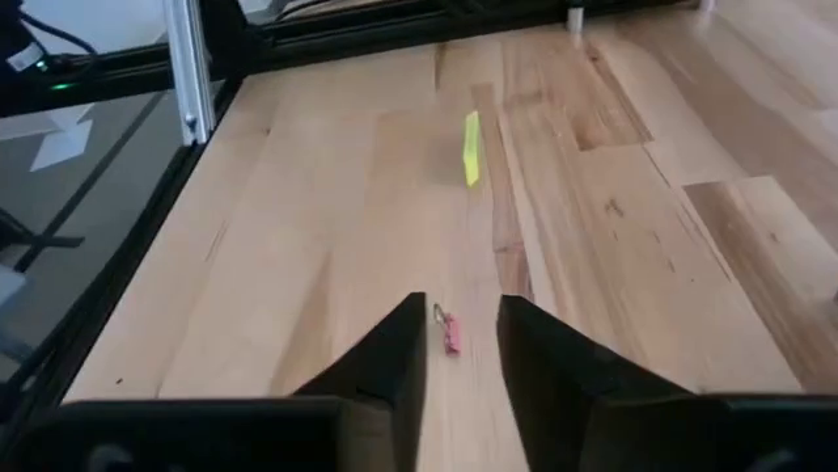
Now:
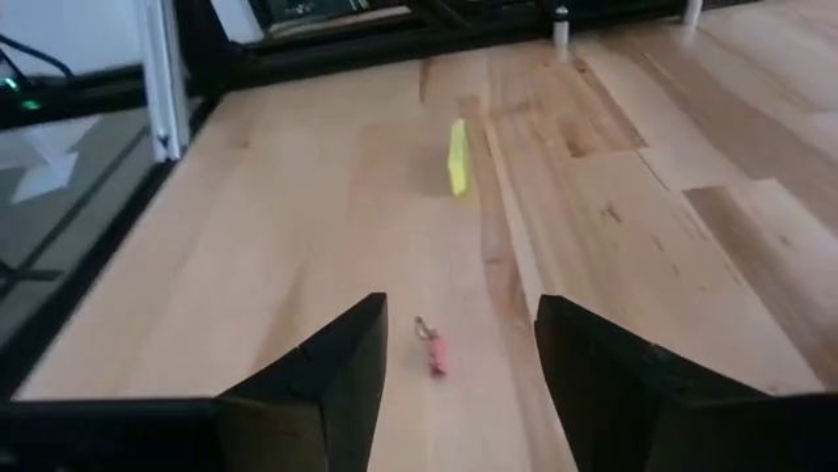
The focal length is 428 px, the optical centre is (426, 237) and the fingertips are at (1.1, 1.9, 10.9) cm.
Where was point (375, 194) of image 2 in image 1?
[392, 184]
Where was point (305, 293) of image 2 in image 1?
[332, 279]
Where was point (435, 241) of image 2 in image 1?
[449, 231]
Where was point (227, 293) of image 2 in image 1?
[259, 277]
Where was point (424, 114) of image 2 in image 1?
[439, 103]
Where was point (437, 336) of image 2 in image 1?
[452, 319]
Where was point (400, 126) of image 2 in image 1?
[415, 114]
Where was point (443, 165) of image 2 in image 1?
[457, 157]
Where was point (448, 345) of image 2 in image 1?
[461, 327]
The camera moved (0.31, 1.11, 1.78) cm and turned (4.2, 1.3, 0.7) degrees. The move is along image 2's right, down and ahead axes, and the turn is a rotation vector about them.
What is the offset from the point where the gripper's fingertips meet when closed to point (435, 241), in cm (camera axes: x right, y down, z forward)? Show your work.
Same point in image 1: (449, 231)
Lens distortion: small
With the camera's turn undone = (449, 231) rotated by (-4.2, -1.3, -0.7) degrees = (439, 262)
Disparity in y = 262 − 241 = 21 px
Pixels from centre = 262 − 237 = 25 px
Depth = (focal length × move down − pixels from centre × move ahead) / disparity = (428 × 1.11 − 25 × 1.78) / 21 = (475.08 − 44.5) / 21 = 430.58 / 21 = 20.5 cm
Right of the camera = (x − centre x) × depth / focal length = (435 − 426) × 20.5 / 428 = 0.4 cm
Down from the camera = (y − centre y) × depth / focal length = (241 − 237) × 20.5 / 428 = 0.2 cm
From the fingertips = (right, down, depth) − fingertips = (0.4, 0.2, 20.5) − (1.1, 1.9, 10.9) = (-0.7, -1.7, 9.6) cm
Between the fingers? no
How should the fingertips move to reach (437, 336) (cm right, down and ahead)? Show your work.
Same point in image 1: (452, 319)
Lens distortion: small
With the camera's turn undone = (452, 319) rotated by (-4.2, -1.3, -0.7) degrees = (444, 352)
Disparity in y = 352 − 336 = 16 px
Pixels from centre = 352 − 237 = 115 px
Depth = (focal length × move down − pixels from centre × move ahead) / disparity = (428 × 1.11 − 115 × 1.78) / 16 = (475.08 − 204.7) / 16 = 270.38 / 16 = 16.9 cm
Right of the camera = (x − centre x) × depth / focal length = (437 − 426) × 16.9 / 428 = 0.4 cm
Down from the camera = (y − centre y) × depth / focal length = (336 − 237) × 16.9 / 428 = 3.9 cm
From the fingertips = (right, down, depth) − fingertips = (0.4, 3.9, 16.9) − (1.1, 1.9, 10.9) = (-0.7, 2.0, 6.0) cm
Between the fingers? no
